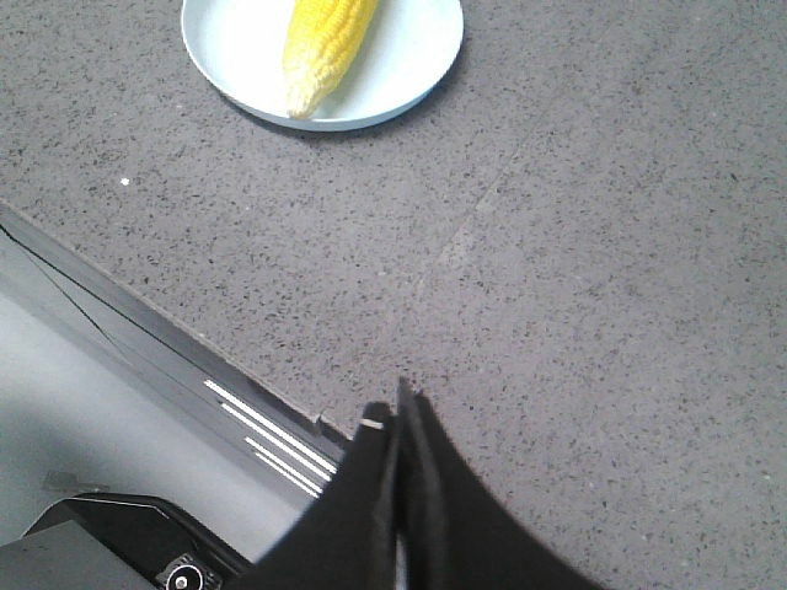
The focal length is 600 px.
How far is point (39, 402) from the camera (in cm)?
119.6
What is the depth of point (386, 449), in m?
0.093
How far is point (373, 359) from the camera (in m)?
0.316
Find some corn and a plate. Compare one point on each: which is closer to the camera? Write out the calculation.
Corn: at (326, 31), depth ≈ 35.8 cm
Plate: at (234, 37), depth ≈ 40.9 cm
Compare the depths: 35.8 < 40.9
Closer to the camera: corn
